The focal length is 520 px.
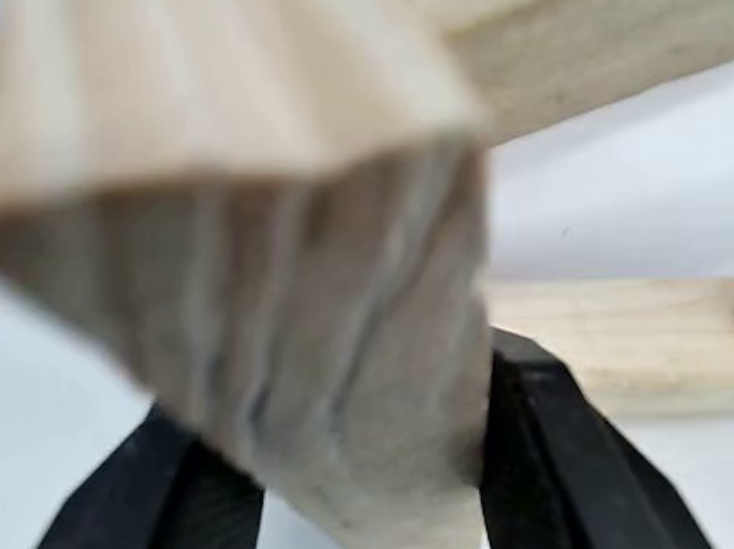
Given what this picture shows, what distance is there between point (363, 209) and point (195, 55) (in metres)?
0.02

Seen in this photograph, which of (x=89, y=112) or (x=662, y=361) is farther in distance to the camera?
(x=662, y=361)

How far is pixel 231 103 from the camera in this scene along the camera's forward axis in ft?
0.14

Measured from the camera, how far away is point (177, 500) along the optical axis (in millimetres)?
60

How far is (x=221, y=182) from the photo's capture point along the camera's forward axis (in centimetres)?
4.2

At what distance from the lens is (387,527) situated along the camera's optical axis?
0.279ft

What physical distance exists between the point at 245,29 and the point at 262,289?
2.3cm

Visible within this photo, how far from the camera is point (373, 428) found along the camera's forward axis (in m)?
0.06

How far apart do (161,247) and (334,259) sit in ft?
0.05

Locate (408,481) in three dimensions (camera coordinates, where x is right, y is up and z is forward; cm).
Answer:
(0.6, -2.9, 7.3)

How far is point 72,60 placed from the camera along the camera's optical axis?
46 millimetres

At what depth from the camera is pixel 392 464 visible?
2.70 inches

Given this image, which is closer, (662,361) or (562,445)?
(562,445)

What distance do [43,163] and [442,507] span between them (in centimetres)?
7.3

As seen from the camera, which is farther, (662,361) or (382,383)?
(662,361)

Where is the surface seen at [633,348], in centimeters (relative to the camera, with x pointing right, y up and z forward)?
(7.6, -2.1, 14.5)

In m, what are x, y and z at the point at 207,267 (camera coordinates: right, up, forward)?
(-0.014, 0.001, 0.048)

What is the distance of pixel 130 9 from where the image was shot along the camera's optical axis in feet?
0.16

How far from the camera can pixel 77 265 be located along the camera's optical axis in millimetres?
45

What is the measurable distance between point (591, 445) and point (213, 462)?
0.149 feet
